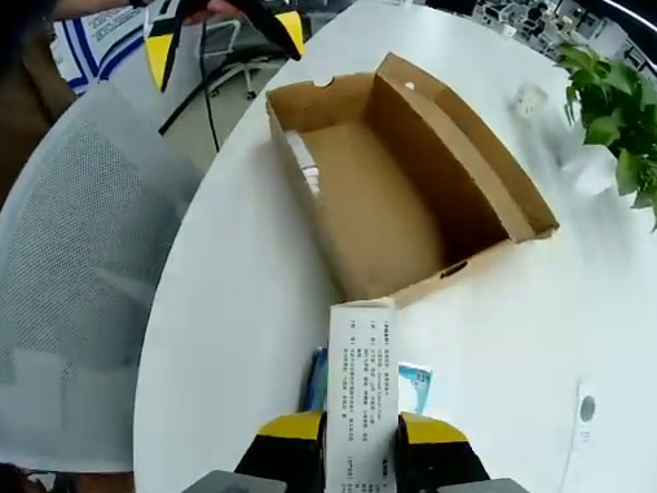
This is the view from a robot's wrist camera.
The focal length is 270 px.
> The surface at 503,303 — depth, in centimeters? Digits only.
27.2
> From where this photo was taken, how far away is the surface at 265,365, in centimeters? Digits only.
24.3
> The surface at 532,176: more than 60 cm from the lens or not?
no
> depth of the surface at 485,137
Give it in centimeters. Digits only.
34.7
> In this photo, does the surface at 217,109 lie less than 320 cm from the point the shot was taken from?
yes
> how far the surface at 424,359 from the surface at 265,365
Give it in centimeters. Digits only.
16.0
